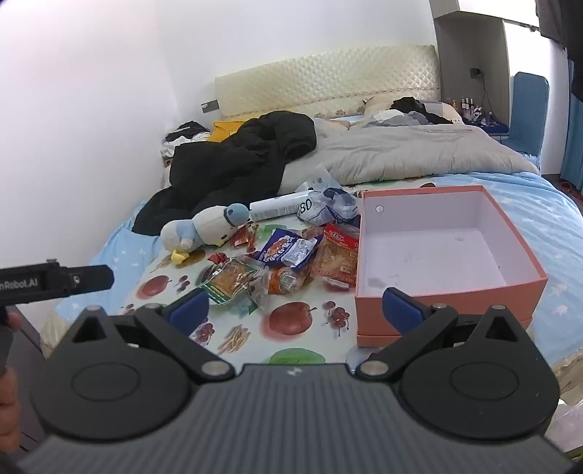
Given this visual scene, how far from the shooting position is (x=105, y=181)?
136.8cm

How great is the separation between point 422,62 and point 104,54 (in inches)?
91.52

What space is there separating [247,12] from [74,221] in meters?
1.99

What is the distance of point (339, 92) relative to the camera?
6.175 ft

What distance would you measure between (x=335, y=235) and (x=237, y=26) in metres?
2.09

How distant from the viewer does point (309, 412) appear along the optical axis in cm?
4.3

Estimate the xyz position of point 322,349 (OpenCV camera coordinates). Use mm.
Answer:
(44, 206, 416)

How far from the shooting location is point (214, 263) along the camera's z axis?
2.287 ft

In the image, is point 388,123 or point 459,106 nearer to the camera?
point 388,123

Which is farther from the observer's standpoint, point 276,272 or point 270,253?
point 270,253

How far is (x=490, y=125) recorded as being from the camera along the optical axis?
1496mm

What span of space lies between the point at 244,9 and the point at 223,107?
0.89 metres

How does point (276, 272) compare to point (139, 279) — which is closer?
point (276, 272)

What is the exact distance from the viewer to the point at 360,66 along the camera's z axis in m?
1.76

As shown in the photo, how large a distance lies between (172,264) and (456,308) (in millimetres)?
713

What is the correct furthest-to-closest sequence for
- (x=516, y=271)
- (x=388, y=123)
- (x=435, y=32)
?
(x=435, y=32) > (x=388, y=123) > (x=516, y=271)

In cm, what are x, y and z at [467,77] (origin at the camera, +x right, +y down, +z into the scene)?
(138.1, -119.7, 161.3)

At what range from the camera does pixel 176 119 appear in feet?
7.18

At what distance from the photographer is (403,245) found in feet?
1.97

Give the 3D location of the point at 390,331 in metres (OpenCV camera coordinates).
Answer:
(0.141, 0.160, 0.367)

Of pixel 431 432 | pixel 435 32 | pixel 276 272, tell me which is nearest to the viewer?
pixel 431 432

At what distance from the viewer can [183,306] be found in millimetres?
104

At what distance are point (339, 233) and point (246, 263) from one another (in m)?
0.23
